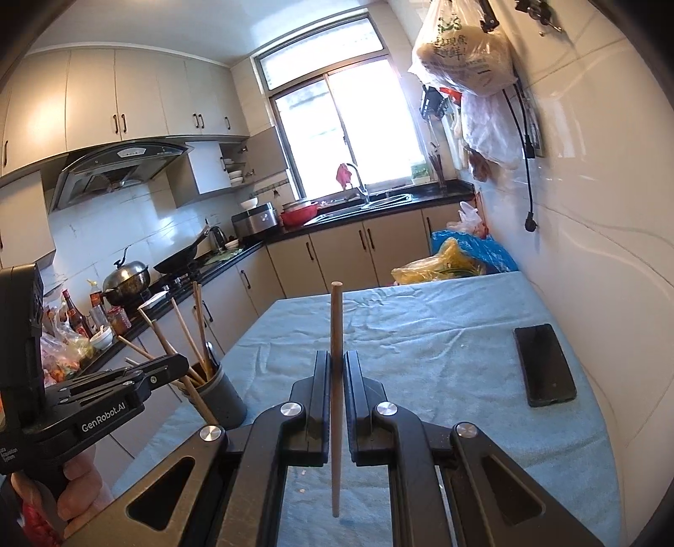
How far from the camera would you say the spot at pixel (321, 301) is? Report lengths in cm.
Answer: Somewhere near 69.8 centimetres.
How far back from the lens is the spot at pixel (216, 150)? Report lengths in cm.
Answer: 168.0 centimetres.
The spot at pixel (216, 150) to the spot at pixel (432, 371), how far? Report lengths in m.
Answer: Around 2.103 metres.
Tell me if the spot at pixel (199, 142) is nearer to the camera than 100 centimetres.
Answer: no
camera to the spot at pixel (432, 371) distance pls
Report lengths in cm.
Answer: Somewhere near 36.1 centimetres.
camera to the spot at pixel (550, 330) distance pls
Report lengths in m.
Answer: That's 0.312 metres.
